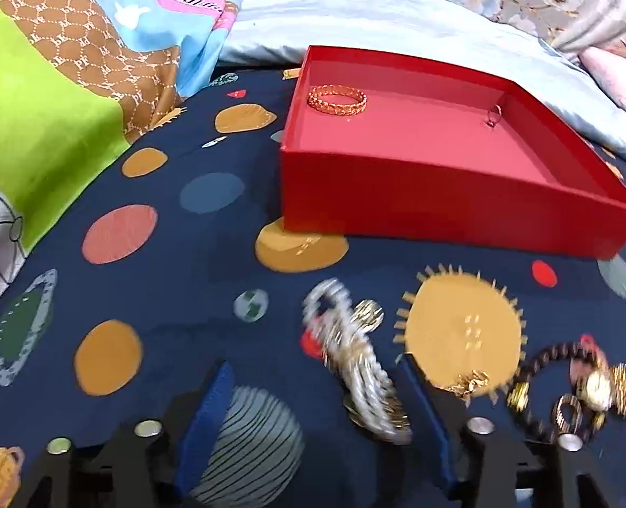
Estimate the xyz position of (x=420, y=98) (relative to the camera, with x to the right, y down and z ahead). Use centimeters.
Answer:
(11.7, -17.2, 32.0)

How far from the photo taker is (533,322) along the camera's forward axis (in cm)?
14.1

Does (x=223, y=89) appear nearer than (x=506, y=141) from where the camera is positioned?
No

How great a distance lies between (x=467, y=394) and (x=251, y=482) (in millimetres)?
91

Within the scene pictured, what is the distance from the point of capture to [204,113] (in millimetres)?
278

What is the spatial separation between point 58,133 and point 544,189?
0.305 m

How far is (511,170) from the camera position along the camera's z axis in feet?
0.773

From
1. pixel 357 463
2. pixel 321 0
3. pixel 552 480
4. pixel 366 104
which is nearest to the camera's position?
pixel 552 480

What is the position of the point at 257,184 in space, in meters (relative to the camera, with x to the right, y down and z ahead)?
(-0.034, -0.044, 0.201)

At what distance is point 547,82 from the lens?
44.5cm

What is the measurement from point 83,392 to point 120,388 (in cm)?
1.9

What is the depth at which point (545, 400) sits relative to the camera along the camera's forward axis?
0.112m

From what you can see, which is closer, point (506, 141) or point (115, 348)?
point (115, 348)

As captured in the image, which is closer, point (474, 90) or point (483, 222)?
point (483, 222)

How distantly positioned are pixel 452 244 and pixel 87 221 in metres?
0.224

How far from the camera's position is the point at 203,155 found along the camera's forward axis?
226 millimetres

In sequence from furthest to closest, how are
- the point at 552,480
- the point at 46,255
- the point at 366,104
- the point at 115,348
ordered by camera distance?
1. the point at 366,104
2. the point at 46,255
3. the point at 115,348
4. the point at 552,480

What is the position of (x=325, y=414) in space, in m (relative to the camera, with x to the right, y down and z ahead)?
(0.005, 0.059, 0.111)

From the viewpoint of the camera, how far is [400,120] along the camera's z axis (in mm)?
275

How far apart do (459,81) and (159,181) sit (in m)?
0.319

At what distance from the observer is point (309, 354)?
0.127m

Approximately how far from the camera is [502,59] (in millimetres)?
479

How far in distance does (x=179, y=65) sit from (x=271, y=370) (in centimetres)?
34.8
